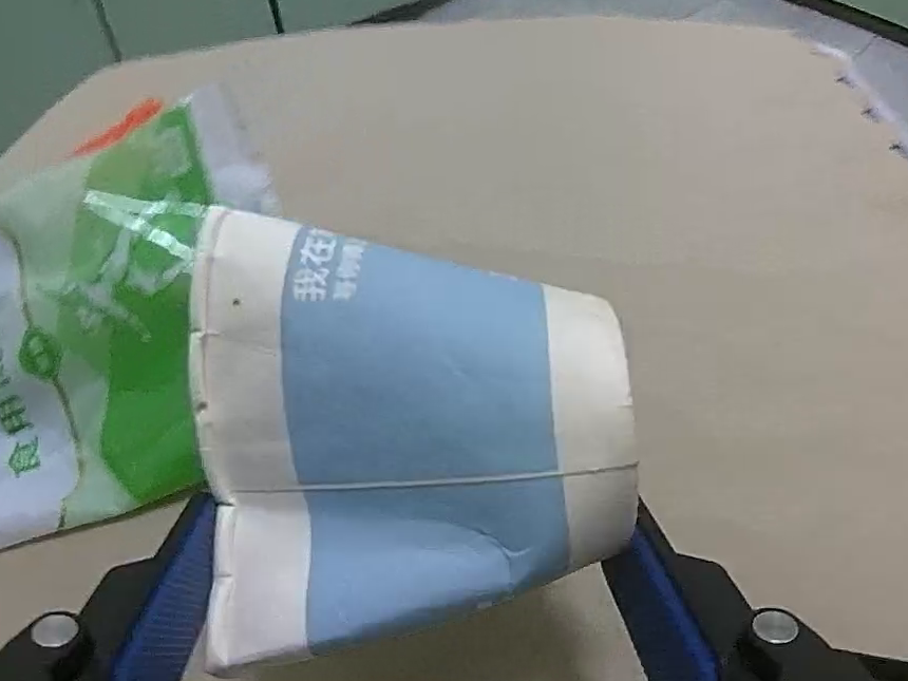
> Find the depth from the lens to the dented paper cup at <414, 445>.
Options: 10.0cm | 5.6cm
10.0cm
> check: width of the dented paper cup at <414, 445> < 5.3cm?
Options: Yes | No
No
